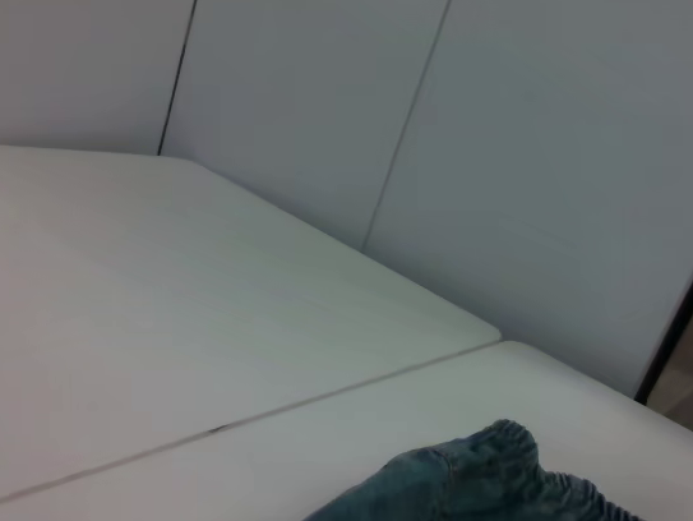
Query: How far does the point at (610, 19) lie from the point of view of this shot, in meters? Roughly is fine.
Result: 0.83
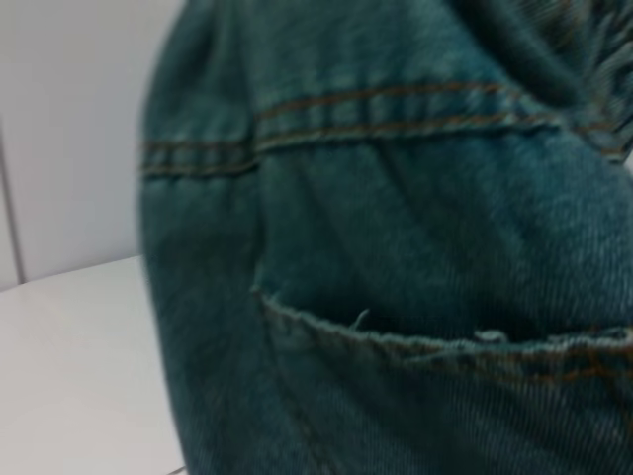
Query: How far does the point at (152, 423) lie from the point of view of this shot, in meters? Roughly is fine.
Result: 0.43
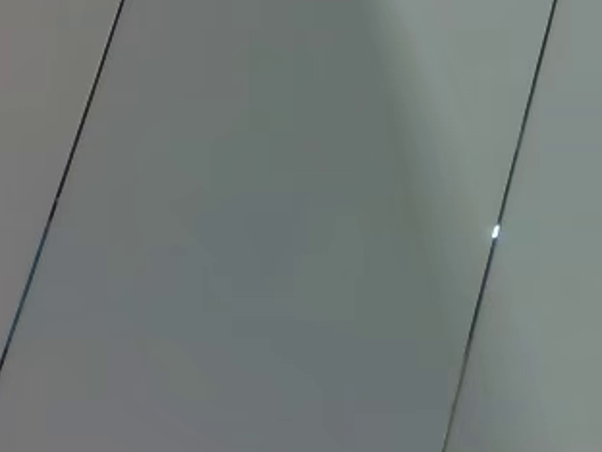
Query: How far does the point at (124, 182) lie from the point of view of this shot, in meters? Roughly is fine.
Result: 1.01
